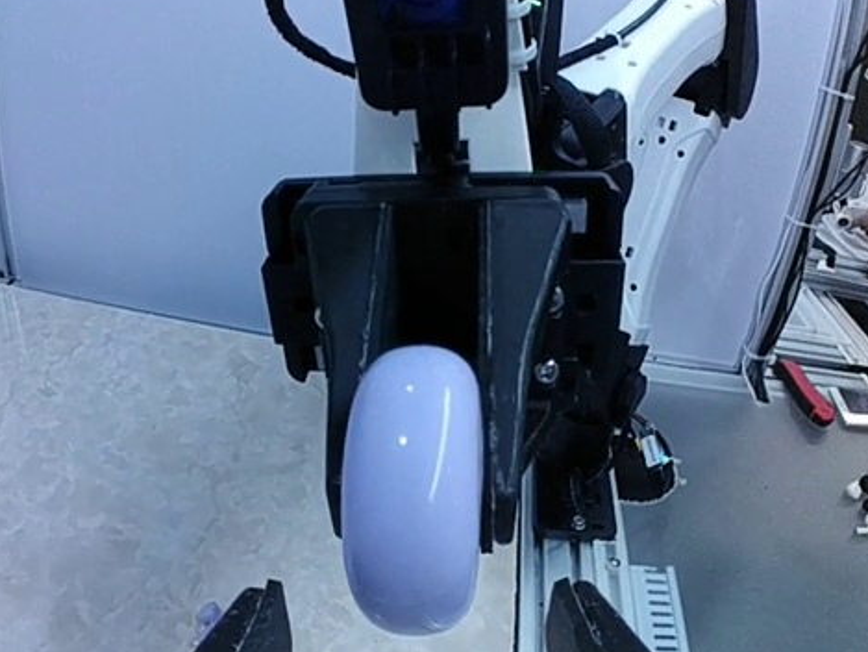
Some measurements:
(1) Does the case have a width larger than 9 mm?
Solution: yes
